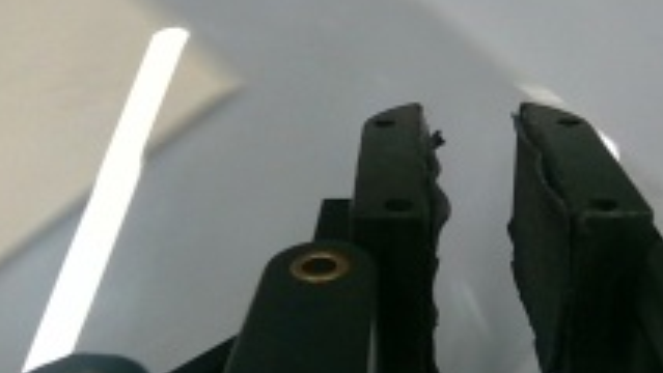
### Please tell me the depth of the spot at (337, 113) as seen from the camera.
Approximately 149 mm.

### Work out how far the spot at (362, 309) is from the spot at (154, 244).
Approximately 77 mm.

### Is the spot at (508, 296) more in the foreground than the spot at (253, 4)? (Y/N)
Y.

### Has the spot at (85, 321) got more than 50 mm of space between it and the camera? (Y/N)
Y.

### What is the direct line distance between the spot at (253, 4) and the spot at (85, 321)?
Approximately 79 mm.

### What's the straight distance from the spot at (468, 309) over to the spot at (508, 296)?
Approximately 9 mm.

